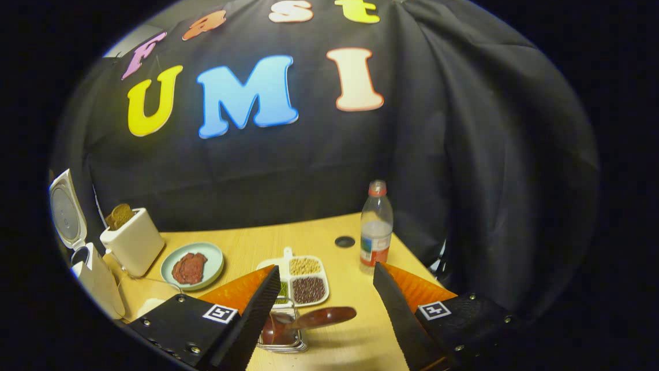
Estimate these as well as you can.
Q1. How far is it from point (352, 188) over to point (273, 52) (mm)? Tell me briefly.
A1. Looks like 642 mm.

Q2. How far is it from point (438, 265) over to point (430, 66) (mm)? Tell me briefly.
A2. Looks like 938 mm.

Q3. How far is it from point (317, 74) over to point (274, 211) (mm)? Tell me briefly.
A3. Looks like 566 mm.

